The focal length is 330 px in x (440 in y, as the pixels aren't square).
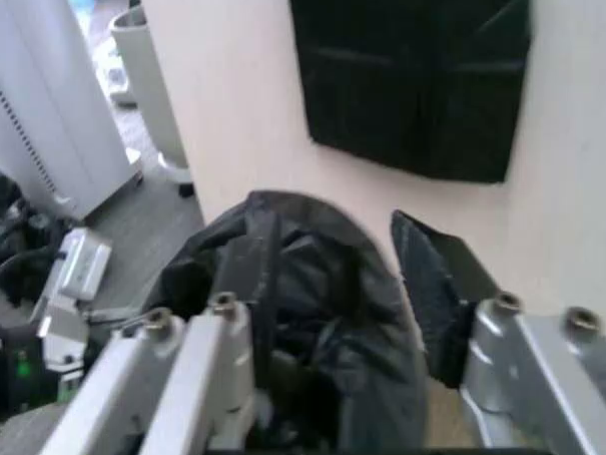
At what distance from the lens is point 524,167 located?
435 mm

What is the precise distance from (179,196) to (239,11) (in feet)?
2.892

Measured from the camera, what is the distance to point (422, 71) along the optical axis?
40.9 centimetres

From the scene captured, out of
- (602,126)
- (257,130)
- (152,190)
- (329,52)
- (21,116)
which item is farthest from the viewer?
(152,190)

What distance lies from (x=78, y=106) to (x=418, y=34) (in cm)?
119.4

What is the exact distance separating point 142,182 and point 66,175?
32.7cm

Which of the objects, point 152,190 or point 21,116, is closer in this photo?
point 21,116

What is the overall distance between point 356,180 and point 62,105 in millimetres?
1064

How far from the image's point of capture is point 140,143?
1648 mm

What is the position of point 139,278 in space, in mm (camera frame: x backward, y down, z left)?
(-1050, 123, 531)

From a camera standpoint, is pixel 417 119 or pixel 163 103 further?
pixel 163 103

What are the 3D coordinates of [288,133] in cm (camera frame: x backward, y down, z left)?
(-62.9, -13.5, 2.7)

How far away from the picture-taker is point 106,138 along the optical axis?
1.236 metres

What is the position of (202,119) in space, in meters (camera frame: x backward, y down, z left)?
(-0.747, -0.186, 0.230)

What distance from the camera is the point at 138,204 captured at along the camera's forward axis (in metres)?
1.321

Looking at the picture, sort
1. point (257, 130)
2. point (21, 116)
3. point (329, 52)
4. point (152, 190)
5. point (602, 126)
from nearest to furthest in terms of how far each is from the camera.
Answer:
point (602, 126), point (329, 52), point (257, 130), point (21, 116), point (152, 190)

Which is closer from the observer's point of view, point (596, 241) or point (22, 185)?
point (596, 241)

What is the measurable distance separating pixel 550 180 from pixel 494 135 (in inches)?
3.93

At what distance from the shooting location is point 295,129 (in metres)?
0.614

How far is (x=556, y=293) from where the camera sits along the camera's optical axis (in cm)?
48.9

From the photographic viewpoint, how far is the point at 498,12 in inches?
13.86

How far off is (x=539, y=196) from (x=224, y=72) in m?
0.553

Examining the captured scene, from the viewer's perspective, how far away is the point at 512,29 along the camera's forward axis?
353mm
